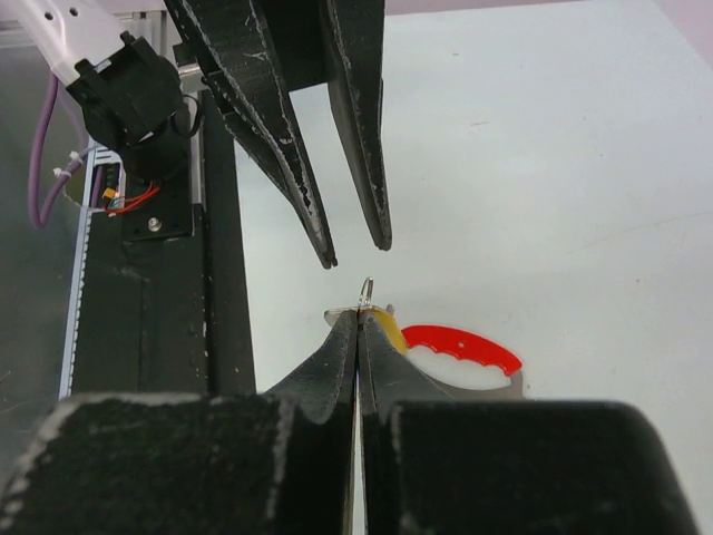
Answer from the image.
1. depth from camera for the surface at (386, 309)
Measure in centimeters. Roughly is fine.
43 centimeters
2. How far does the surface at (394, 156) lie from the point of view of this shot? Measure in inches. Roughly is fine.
21 inches
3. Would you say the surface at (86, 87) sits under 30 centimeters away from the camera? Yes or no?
no
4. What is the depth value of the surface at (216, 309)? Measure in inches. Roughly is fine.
17 inches
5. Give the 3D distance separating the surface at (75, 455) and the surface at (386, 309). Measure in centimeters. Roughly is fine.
40 centimeters
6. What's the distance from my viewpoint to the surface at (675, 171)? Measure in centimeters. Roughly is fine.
54 centimeters
